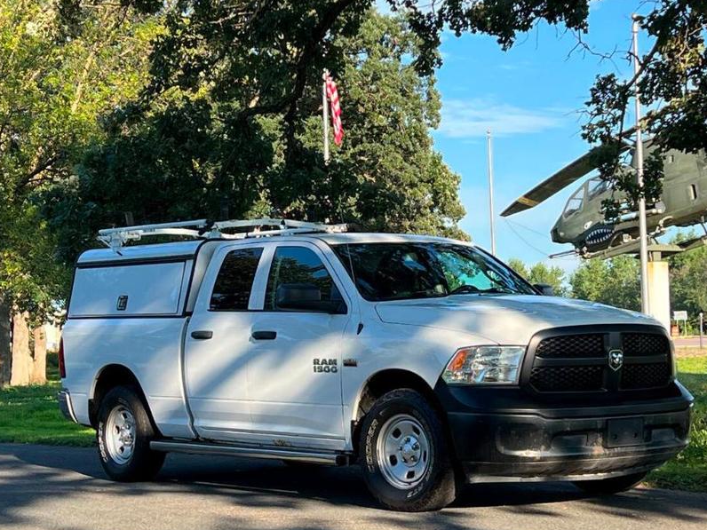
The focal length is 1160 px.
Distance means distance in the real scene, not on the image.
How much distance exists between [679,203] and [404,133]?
526 inches

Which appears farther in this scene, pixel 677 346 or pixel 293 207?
pixel 677 346

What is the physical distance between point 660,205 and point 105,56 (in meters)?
17.9

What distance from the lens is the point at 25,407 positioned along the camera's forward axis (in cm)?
2293

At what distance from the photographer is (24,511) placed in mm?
8690

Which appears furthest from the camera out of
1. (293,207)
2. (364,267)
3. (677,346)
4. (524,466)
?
(677,346)

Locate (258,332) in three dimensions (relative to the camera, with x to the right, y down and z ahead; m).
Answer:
(-0.77, 0.55, 9.45)

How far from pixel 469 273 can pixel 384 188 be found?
10740 mm

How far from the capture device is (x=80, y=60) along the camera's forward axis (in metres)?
33.2

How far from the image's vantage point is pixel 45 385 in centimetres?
3621

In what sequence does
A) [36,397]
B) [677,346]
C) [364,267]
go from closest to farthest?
[364,267] < [36,397] < [677,346]

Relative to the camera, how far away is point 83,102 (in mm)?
32526

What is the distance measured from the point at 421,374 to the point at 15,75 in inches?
1014

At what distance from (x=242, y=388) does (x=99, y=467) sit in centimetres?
318

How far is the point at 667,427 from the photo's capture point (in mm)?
8296

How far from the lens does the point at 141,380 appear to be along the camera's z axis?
1056 centimetres

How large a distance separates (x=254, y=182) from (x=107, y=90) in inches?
607

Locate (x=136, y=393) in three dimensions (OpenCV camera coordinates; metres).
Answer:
(-2.00, 1.19, 10.77)

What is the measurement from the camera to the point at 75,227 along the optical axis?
821 inches

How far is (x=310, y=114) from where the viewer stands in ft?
126

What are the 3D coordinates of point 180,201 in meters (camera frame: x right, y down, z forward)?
(-2.88, -1.07, 19.40)

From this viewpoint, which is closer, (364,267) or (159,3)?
(364,267)

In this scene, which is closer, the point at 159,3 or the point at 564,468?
the point at 564,468
